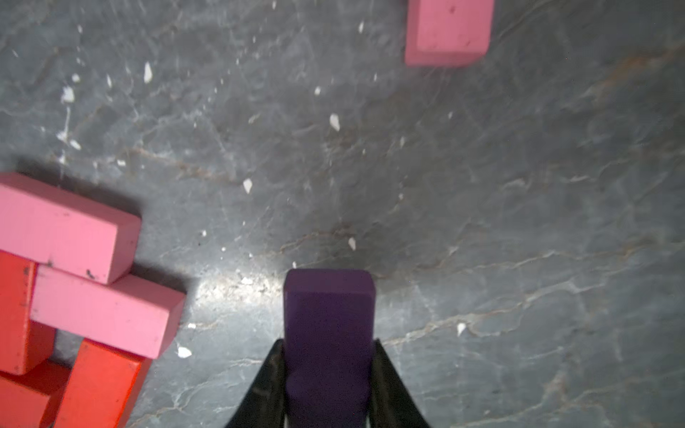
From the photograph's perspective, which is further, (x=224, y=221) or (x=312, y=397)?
(x=224, y=221)

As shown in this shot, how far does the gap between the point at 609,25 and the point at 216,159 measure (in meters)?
0.187

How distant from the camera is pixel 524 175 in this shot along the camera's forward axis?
12.0cm

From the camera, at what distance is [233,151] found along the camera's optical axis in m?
0.114

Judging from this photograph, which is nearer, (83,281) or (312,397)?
(312,397)

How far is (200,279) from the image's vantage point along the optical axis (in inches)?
5.00

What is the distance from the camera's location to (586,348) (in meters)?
0.143

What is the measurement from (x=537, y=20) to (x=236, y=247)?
17.1cm

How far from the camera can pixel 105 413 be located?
4.94 inches

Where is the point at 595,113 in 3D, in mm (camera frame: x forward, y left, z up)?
(115, -127, 45)

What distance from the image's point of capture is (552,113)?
11.4 centimetres

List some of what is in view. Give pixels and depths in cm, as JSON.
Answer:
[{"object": "bare dark grey stone-look floor", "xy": [518, 185], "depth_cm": 12.1}]

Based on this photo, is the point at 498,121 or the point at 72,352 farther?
the point at 72,352

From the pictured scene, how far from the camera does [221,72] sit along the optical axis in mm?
107

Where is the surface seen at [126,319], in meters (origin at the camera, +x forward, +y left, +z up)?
(0.114, 0.097, -0.046)

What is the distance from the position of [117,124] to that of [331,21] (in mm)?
106

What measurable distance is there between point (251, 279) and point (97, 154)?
91mm

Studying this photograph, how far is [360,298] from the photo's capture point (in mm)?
73
